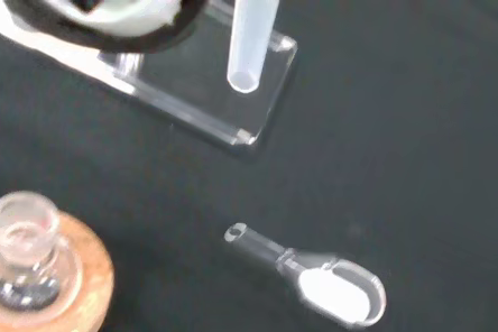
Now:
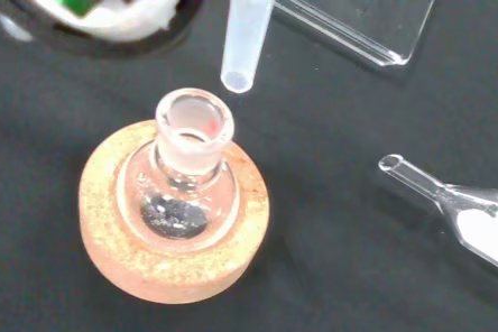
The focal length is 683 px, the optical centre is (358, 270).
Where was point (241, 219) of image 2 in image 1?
[85, 292]
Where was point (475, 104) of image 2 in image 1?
[319, 175]
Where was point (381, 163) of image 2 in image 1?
[228, 232]
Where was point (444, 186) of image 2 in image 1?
[285, 253]
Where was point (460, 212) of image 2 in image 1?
[301, 274]
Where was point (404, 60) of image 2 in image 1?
[252, 138]
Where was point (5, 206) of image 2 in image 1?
out of view
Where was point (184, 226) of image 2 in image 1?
[31, 302]
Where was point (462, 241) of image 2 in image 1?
[302, 300]
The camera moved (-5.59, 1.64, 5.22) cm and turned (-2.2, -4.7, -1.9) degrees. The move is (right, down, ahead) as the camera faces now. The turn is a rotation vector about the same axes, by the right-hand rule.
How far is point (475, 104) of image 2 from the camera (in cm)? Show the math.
In image 1: (319, 175)
Lens distortion: small
Corrected for the turn = (319, 175) rotated by (2.2, 4.7, 1.9) degrees = (379, 148)
Shift in x = 379 - 475 = -96 px
Pixels from centre = 379 - 358 = 21 px
Depth = (focal length · move right - pixels from centre · move ahead) / shift = (683 · (-5.59) - 21 · 5.22) / (-96) = (-3817.97 - 109.62) / (-96) = -3927.59 / (-96) = 40.9 cm
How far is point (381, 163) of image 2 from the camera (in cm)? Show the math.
In image 1: (228, 232)
Lens distortion: small
Corrected for the turn = (228, 232) rotated by (2.2, 4.7, 1.9) degrees = (287, 203)
Shift in x = 287 - 381 = -94 px
Pixels from centre = 287 - 358 = -71 px
Depth = (focal length · move right - pixels from centre · move ahead) / shift = (683 · (-5.59) - (-71) · 5.22) / (-94) = (-3817.97 - (-370.62)) / (-94) = -3447.35 / (-94) = 36.7 cm
